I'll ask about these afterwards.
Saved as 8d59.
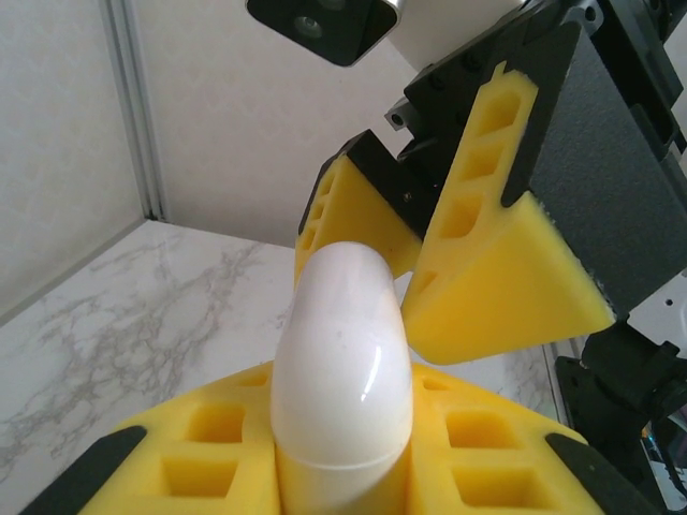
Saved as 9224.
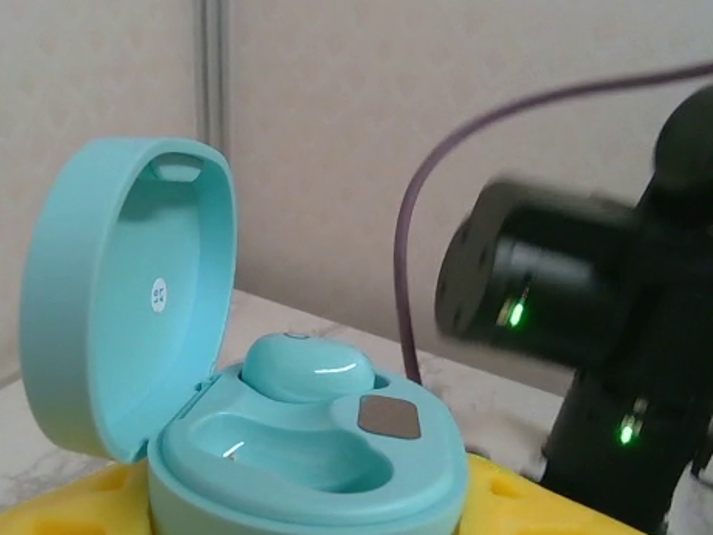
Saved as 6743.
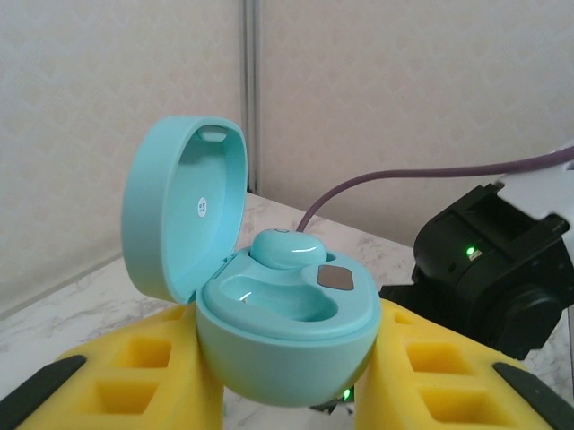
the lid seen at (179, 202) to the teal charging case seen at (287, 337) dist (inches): 2.0
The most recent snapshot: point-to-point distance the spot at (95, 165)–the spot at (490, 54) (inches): 27.2
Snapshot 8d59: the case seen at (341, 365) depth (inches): 2.1
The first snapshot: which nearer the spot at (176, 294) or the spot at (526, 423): spot at (526, 423)
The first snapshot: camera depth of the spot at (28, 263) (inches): 23.9
